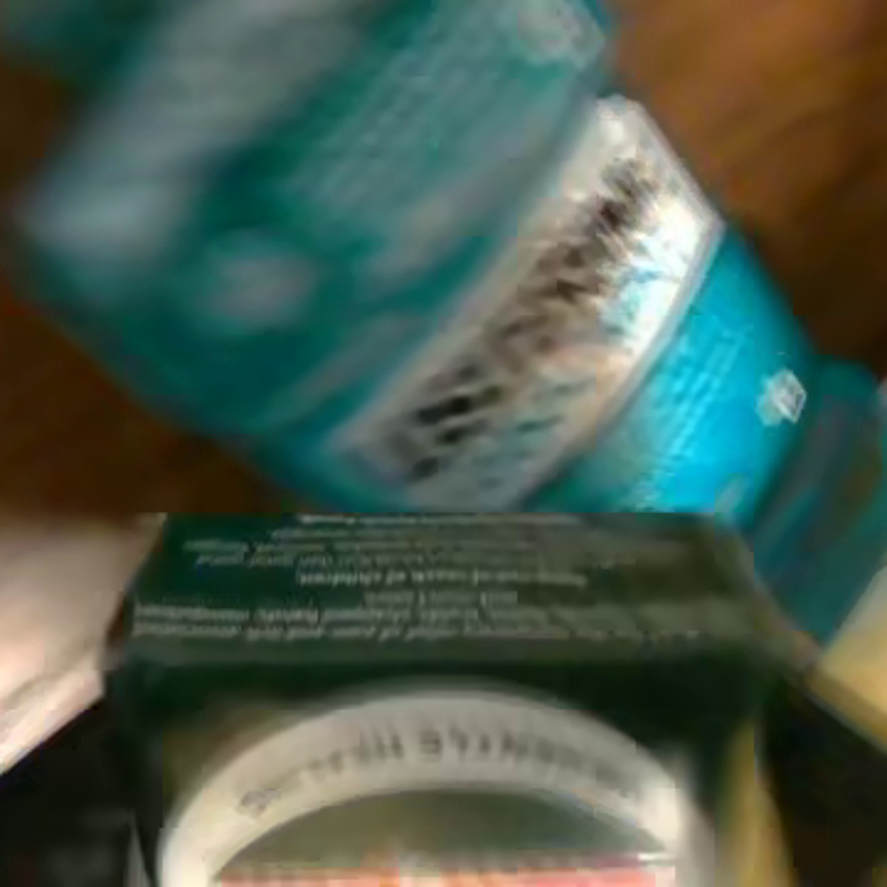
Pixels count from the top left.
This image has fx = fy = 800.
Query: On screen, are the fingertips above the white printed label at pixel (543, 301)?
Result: No
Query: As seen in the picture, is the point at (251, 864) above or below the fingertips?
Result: Below
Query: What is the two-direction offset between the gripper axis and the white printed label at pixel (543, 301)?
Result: Right: 13mm and up: 46mm
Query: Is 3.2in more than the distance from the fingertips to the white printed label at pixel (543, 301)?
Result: Yes
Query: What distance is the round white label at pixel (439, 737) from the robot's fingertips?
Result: 17mm
